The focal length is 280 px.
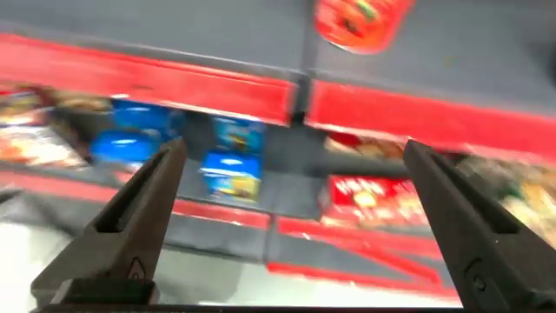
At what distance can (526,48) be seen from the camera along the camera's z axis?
28.1cm

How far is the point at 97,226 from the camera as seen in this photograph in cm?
7.7

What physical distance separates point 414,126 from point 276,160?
0.434 meters

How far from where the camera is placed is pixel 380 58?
0.860 feet

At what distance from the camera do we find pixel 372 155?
693 mm

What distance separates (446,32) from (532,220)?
46.0 centimetres

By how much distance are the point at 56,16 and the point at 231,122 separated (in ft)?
1.139

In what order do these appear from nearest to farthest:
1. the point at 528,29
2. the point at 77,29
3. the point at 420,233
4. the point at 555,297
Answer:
the point at 555,297
the point at 77,29
the point at 528,29
the point at 420,233

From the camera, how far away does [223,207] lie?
24.56 inches

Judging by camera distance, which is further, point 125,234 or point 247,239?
point 247,239

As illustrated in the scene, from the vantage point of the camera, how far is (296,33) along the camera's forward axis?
10.49 inches

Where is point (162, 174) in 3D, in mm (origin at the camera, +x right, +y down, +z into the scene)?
(-40, 7, 100)

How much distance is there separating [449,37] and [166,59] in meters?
0.272

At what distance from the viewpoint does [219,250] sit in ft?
3.344

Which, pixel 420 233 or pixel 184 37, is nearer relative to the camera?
pixel 184 37

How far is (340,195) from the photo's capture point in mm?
535

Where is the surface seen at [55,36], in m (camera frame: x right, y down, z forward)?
(-0.186, -0.100, 0.236)
